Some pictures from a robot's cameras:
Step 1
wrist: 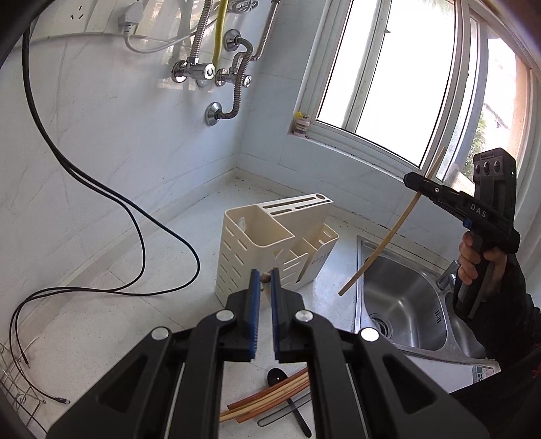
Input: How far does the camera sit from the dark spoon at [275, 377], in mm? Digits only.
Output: 238
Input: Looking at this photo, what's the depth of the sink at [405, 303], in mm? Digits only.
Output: 588
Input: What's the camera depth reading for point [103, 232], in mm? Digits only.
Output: 289
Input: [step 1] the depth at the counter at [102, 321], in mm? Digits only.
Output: 228
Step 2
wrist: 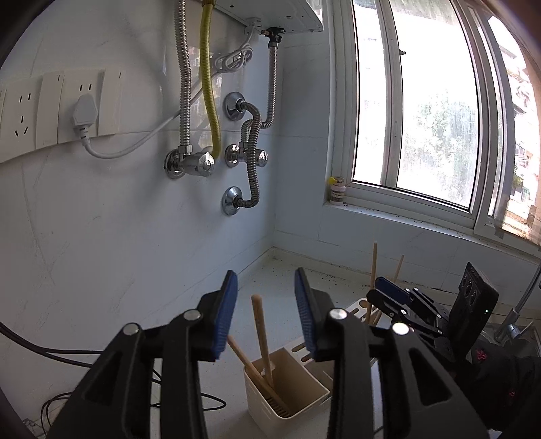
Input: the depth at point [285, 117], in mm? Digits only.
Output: 543
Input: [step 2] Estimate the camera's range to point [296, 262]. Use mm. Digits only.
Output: 670
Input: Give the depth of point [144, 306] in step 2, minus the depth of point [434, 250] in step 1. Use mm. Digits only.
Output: -323
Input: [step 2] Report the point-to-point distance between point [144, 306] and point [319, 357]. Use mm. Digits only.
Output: 339
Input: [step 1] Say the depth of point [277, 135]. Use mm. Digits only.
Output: 645
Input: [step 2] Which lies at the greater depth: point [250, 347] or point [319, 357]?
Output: point [250, 347]
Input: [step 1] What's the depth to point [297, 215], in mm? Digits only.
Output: 312
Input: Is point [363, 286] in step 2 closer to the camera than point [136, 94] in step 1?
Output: No.
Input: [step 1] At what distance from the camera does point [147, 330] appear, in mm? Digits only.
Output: 252
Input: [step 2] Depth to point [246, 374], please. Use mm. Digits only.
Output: 176
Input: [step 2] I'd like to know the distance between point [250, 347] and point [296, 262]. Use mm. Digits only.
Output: 350
